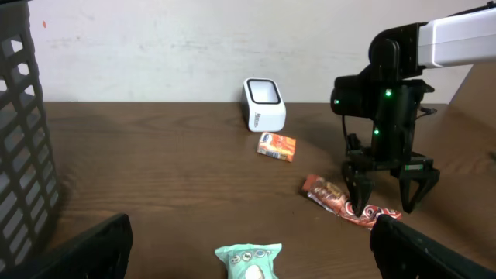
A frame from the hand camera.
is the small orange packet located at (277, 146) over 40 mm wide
yes
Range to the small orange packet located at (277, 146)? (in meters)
About 0.517 m.
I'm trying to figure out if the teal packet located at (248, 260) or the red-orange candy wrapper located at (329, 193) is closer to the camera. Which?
Closer: the teal packet
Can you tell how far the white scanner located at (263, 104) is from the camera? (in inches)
Its depth is about 22.2 in.
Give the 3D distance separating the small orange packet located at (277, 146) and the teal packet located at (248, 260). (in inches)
Straight line: 10.3 in.
